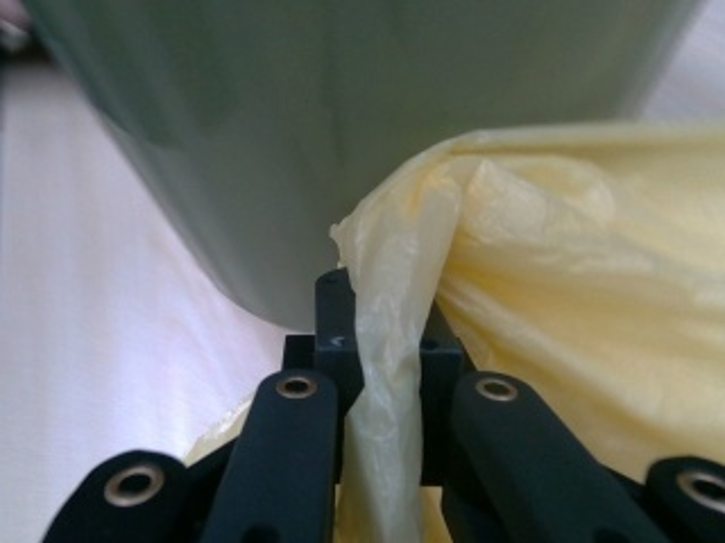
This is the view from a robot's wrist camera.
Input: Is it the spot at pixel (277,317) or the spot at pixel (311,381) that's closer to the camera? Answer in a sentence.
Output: When the spot at pixel (277,317) and the spot at pixel (311,381) are compared by distance to the camera, the closer is the spot at pixel (311,381).
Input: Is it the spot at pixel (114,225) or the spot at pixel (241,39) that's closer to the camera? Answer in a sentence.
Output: When the spot at pixel (114,225) and the spot at pixel (241,39) are compared by distance to the camera, the closer is the spot at pixel (241,39).
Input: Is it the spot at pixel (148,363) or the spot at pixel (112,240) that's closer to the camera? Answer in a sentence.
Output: When the spot at pixel (148,363) and the spot at pixel (112,240) are compared by distance to the camera, the closer is the spot at pixel (148,363).
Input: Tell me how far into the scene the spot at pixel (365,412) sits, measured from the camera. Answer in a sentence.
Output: In this image, the depth of the spot at pixel (365,412) is roughly 7.8 cm.
